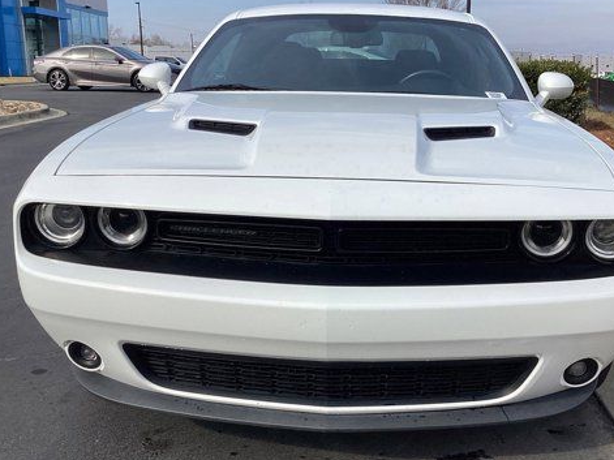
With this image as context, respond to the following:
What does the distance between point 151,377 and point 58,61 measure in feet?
73.8

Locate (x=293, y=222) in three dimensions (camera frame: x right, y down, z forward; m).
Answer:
(-0.04, -0.02, 2.18)

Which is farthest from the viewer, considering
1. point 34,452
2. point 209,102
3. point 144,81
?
point 144,81

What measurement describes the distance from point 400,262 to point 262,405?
2.05 feet

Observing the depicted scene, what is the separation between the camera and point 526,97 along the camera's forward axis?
369 cm

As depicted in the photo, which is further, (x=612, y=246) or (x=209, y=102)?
(x=209, y=102)

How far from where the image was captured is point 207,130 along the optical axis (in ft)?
8.93

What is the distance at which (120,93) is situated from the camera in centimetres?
2264

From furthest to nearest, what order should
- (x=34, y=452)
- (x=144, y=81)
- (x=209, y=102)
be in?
(x=144, y=81)
(x=209, y=102)
(x=34, y=452)

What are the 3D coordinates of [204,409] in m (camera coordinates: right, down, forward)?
(-0.33, 0.57, 2.33)

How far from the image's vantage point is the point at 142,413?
295 cm

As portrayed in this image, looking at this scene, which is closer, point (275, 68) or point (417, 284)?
point (417, 284)

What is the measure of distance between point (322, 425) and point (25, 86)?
90.4 feet

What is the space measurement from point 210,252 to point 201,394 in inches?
18.1

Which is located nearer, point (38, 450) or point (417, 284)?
point (417, 284)

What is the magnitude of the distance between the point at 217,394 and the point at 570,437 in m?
1.40

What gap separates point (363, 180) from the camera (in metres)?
2.18

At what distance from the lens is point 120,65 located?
22652mm

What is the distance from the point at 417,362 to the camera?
7.21ft

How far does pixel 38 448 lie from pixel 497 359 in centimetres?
170

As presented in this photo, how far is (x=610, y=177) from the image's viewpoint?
2.32 meters

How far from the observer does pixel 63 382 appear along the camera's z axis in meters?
3.28

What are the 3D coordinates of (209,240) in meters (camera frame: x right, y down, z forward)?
(-0.30, 0.03, 2.30)
